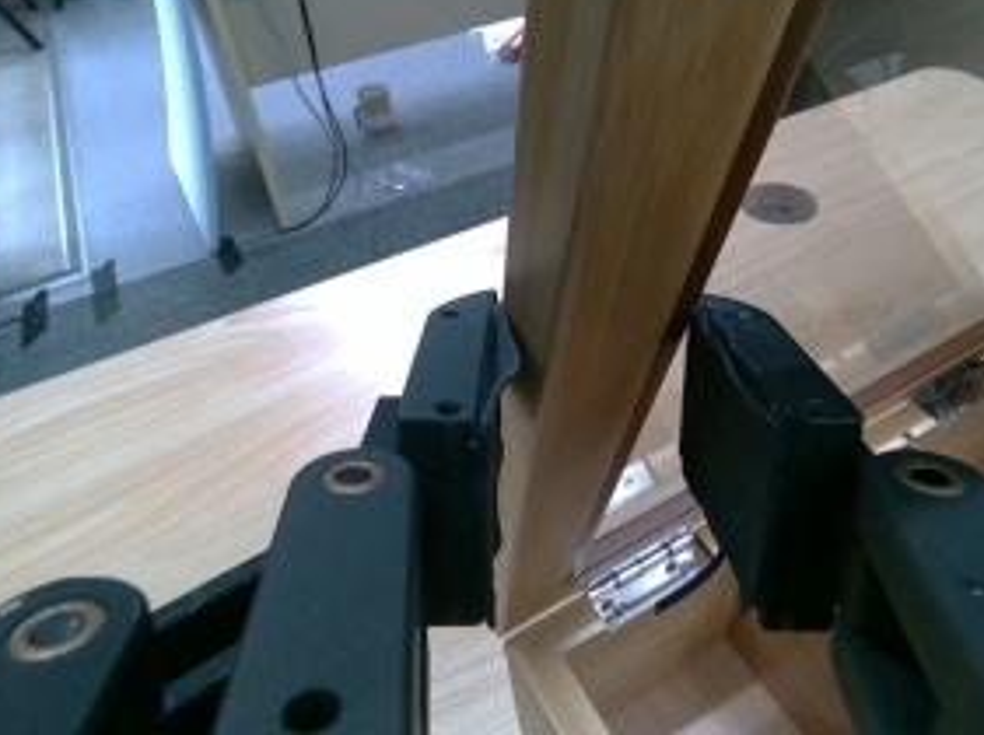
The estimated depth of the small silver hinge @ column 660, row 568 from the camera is 0.226 m.
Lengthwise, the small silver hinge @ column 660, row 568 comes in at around 0.039 m.
